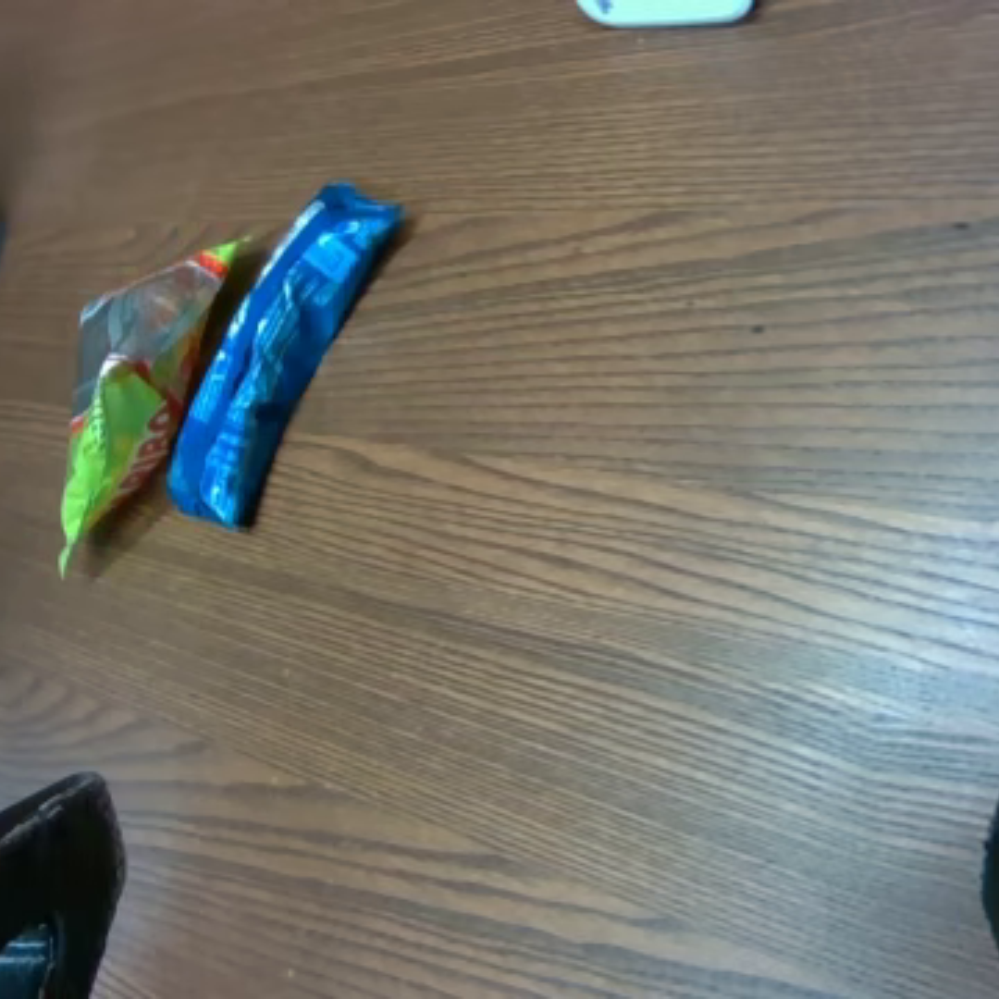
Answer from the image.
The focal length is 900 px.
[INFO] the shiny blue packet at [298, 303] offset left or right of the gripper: left 128 mm
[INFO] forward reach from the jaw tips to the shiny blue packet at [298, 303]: 380 mm
